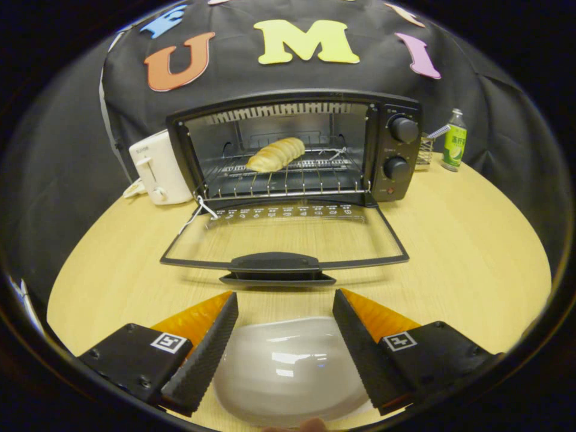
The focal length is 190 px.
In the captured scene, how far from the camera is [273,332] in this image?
13.6 cm

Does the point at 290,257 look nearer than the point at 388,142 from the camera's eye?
Yes

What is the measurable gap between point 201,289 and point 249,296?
0.057 metres

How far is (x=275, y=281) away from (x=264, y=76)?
2.127 ft

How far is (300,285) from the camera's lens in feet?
0.525

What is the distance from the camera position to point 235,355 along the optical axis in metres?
0.116

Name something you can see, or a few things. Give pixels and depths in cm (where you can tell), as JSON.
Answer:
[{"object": "small wire basket", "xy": [425, 150]}, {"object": "wooden worktop", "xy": [467, 240]}, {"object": "white plate", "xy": [290, 371]}, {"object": "long pale bread roll", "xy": [275, 153], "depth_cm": 24.2}, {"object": "white toaster", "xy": [158, 168], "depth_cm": 26.7}, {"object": "wire rack", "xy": [287, 176]}]

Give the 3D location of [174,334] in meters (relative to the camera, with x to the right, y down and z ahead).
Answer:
(-0.061, 0.073, 0.070)

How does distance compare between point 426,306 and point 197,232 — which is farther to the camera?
point 197,232

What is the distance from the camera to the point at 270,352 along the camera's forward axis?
0.119 metres

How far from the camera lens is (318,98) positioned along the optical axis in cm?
17.3

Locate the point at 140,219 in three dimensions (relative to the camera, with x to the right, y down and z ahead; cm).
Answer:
(-30.6, 0.6, 31.4)

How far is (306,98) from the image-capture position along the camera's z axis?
17.5 cm

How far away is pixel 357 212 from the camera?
10.42 inches

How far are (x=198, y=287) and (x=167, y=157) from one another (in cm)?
23.6

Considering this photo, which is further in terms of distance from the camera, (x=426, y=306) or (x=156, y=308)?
(x=156, y=308)

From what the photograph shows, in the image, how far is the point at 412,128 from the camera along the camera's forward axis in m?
0.164

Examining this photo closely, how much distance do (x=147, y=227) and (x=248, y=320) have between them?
0.279 m
